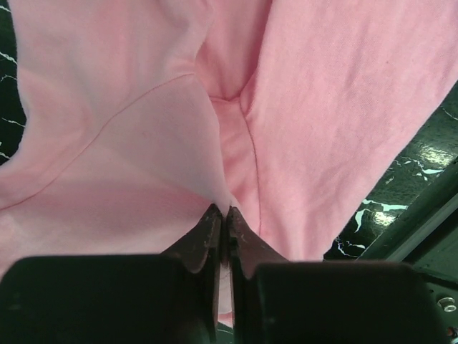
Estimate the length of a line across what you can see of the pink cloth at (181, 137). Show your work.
Real size ≈ 23.4 cm
Opposite edges: (23, 137), (411, 137)
Size in pixels = 411 - 23 = 388 px
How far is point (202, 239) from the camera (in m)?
0.094
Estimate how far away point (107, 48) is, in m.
0.145
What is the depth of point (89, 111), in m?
0.166
